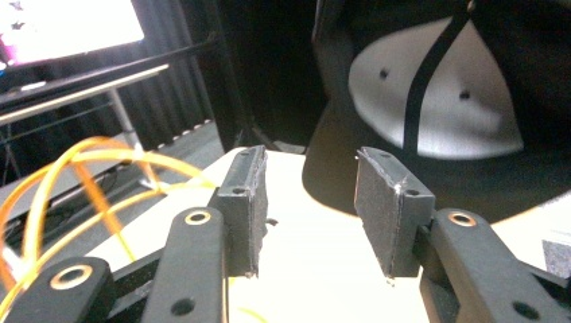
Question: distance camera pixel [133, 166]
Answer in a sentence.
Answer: It's 218.2 cm away.

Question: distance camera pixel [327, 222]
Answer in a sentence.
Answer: It's 45.6 cm away.

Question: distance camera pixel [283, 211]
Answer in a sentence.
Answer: It's 49.9 cm away.

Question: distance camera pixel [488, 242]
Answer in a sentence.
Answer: It's 6.2 cm away.

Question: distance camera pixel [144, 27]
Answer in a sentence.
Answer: It's 215.6 cm away.

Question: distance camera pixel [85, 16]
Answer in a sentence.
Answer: It's 138.1 cm away.

